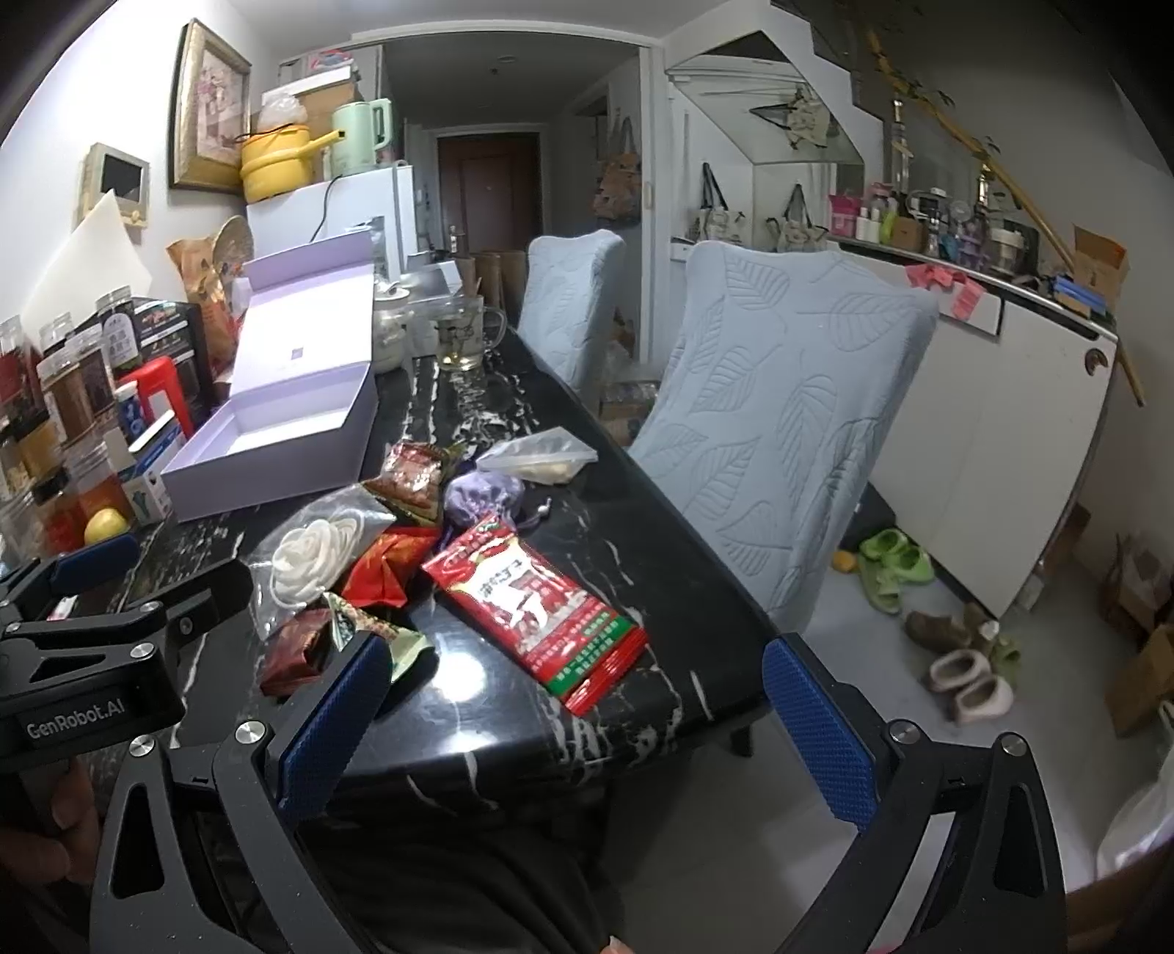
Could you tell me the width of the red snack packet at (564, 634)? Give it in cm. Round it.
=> 5 cm
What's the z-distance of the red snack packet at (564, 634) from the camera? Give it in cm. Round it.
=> 23 cm
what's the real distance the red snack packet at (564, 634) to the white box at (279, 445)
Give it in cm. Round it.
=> 31 cm
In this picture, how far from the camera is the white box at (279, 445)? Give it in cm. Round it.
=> 34 cm
